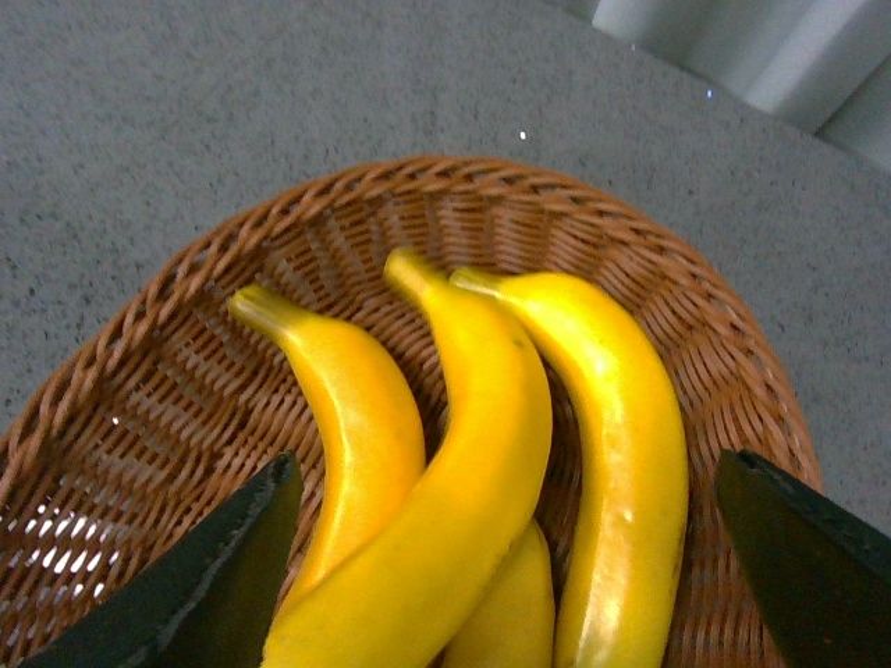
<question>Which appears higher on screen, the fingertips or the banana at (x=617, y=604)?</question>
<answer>The fingertips</answer>
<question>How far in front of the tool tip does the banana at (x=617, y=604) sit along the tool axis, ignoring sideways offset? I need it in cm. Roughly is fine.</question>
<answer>4 centimeters</answer>
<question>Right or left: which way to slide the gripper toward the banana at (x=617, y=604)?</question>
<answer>Right</answer>
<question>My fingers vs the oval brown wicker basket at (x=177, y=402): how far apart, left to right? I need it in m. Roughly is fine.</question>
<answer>0.11 meters left</answer>
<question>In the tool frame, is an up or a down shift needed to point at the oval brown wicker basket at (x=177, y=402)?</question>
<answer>Down</answer>
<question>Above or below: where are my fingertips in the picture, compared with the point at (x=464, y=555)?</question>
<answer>Above</answer>
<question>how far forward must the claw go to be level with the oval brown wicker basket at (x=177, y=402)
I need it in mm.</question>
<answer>100 millimeters</answer>
